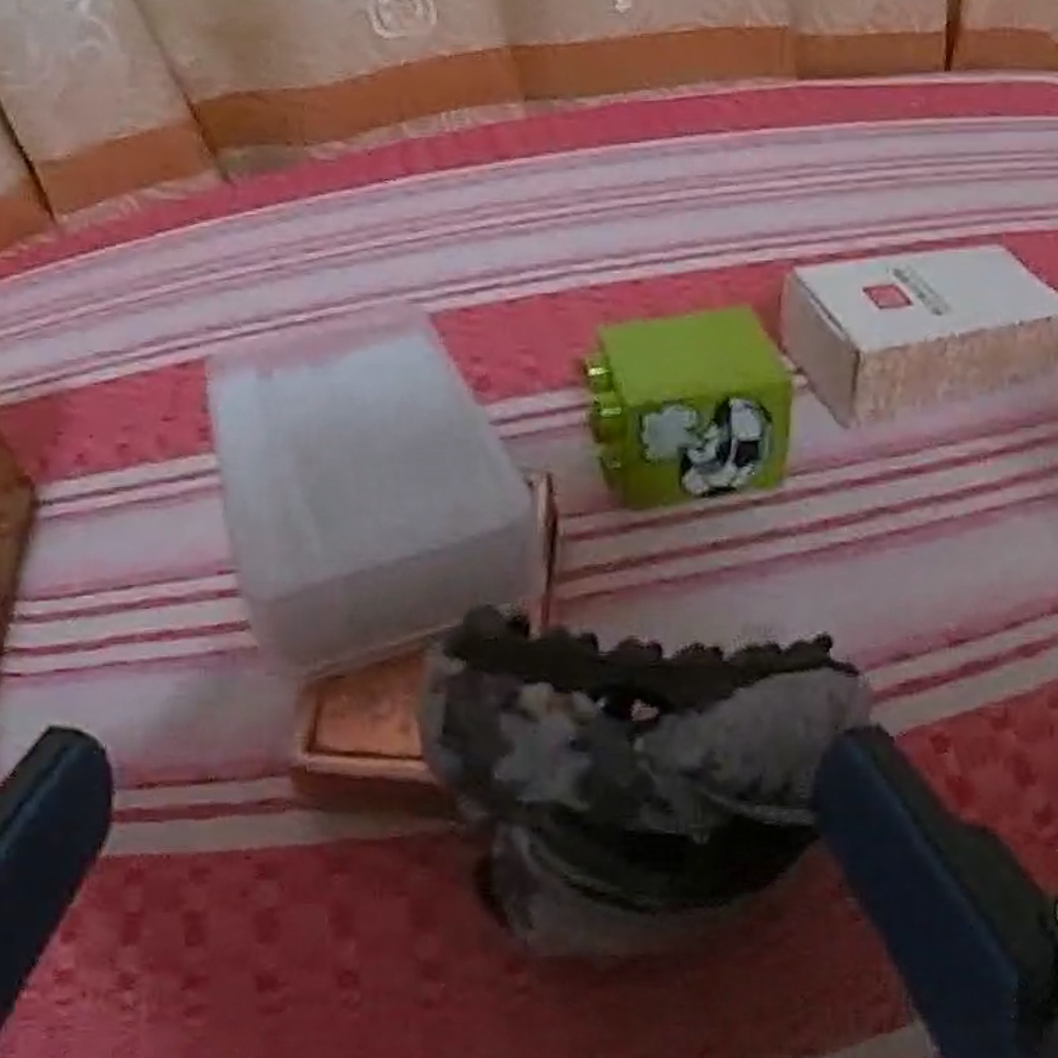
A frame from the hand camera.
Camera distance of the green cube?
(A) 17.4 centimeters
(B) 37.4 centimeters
(A) 17.4 centimeters
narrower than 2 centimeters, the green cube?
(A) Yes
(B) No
(B) No
